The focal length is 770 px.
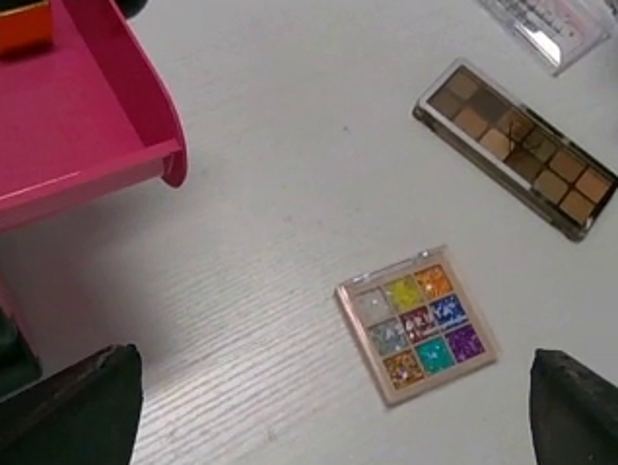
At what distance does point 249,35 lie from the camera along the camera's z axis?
0.482 metres

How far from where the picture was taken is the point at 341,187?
446 millimetres

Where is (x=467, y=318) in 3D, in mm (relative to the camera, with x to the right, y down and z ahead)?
(88, 48, 418)

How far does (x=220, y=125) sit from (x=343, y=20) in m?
0.114

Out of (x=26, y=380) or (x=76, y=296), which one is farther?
(x=76, y=296)

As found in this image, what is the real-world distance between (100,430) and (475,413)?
0.304 m

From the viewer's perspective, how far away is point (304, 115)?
0.463 metres

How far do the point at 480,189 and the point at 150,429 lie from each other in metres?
0.235

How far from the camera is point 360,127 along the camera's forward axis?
0.465 m

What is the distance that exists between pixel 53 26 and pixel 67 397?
22.8 centimetres

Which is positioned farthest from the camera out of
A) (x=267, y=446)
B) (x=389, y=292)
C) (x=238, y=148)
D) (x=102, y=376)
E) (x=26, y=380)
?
(x=238, y=148)

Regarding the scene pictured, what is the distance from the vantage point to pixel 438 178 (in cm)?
45.8

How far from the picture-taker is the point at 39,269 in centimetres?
40.0

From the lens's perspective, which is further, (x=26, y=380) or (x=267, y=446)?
(x=267, y=446)

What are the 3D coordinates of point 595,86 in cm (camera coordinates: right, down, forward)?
(19.3, -9.8, 50.8)

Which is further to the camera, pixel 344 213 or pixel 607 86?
pixel 607 86

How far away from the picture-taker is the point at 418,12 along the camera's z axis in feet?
1.675

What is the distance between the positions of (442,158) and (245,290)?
0.148 metres

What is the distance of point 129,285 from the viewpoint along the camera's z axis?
15.87 inches

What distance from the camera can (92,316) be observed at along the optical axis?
0.393 metres

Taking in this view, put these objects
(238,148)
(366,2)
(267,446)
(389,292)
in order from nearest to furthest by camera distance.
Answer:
(267,446), (389,292), (238,148), (366,2)

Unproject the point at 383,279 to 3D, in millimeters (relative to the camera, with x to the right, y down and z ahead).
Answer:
(42, 26, 422)

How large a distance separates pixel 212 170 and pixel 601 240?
0.777 ft
